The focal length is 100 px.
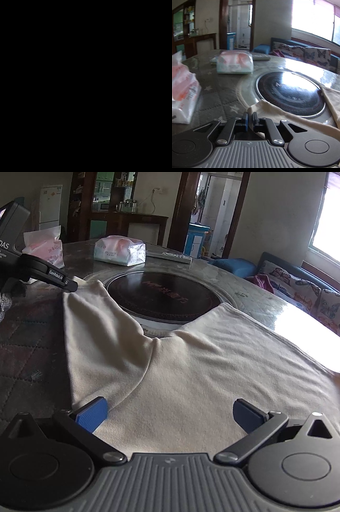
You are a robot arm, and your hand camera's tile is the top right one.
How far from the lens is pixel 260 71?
360 millimetres

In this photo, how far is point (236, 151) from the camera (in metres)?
0.048

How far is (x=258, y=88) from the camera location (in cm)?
26.2

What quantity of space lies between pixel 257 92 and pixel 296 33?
255.2cm

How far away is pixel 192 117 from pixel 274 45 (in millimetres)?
1796

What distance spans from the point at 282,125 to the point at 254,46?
2.073m

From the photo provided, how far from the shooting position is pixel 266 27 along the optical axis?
5.662ft

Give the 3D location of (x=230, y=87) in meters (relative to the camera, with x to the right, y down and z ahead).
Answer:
(-0.069, 0.010, 0.251)

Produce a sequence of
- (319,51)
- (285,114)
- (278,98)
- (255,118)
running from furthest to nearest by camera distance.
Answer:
(319,51), (278,98), (285,114), (255,118)

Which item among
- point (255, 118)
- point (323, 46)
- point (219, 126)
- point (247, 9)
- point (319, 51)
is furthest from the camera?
point (247, 9)

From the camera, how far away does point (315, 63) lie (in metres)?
1.554

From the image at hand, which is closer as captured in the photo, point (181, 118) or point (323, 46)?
point (181, 118)

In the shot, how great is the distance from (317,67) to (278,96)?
442 mm

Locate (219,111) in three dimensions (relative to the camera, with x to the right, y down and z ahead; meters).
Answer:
(-0.074, 0.055, 0.177)

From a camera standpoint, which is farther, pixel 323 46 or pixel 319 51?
pixel 323 46

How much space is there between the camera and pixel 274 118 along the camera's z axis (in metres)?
0.160

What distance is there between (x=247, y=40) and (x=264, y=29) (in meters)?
2.293

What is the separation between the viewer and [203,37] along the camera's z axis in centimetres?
165.7

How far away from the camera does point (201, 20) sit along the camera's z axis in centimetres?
182.6

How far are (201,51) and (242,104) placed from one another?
2.669 m

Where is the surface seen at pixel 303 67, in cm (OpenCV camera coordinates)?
(25.7, -9.5, 47.0)

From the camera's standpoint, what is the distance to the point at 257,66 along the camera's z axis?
39.6cm

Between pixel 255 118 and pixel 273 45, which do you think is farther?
pixel 273 45
